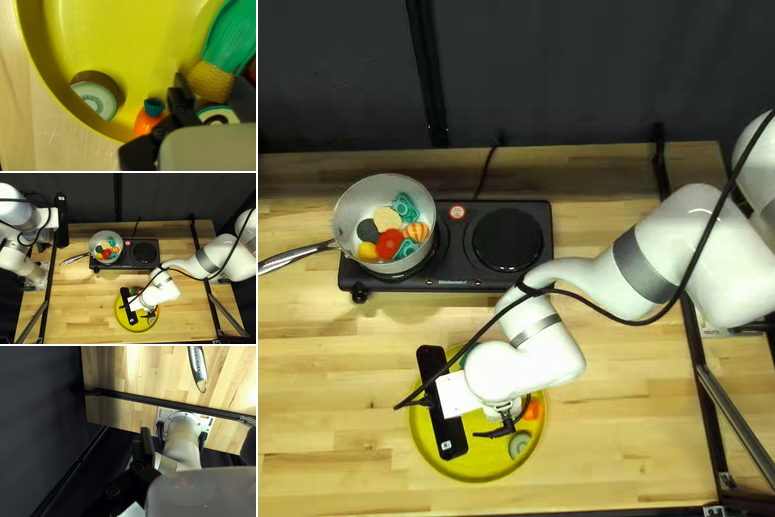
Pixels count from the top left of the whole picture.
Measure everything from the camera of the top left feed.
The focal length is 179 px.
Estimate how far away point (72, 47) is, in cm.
15.2
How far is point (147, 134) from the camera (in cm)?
10.4
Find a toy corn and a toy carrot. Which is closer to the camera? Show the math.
Toy corn: pixel (211, 80), depth ≈ 14.6 cm
Toy carrot: pixel (149, 123), depth ≈ 16.8 cm
Compare the depths: 14.6 < 16.8
Answer: toy corn
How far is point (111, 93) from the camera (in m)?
0.156
